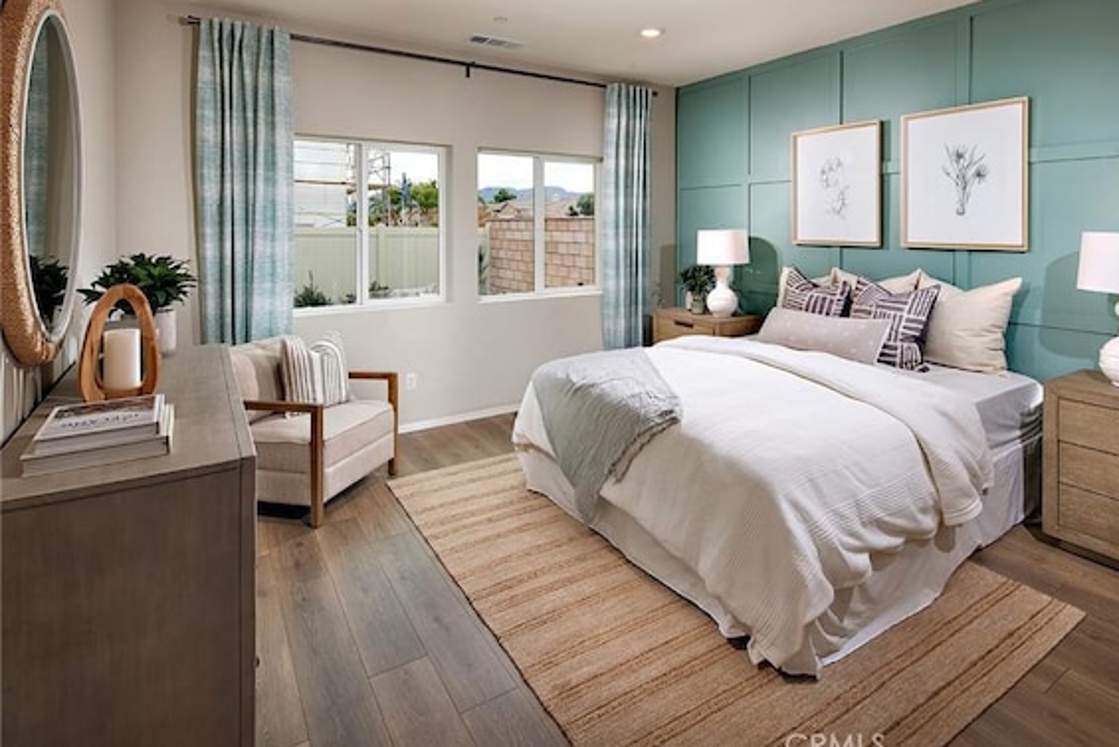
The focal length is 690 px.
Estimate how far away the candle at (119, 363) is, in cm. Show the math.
Edge pixels: (122, 328), (121, 391)
Actual span ≈ 17.1 cm
Apparent span = √((122 − 121)² + (391 − 328)²) = 63 px
Distance = focal length × actual span / apparent span = 690 × 17.1 / 63 = 187.3 cm
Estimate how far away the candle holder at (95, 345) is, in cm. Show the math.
Edge pixels: (121, 283), (121, 398)
Actual span ≈ 31.1 cm
Apparent span = 398 − 283 = 115 px
Distance = focal length × actual span / apparent span = 690 × 31.1 / 115 = 186.6 cm
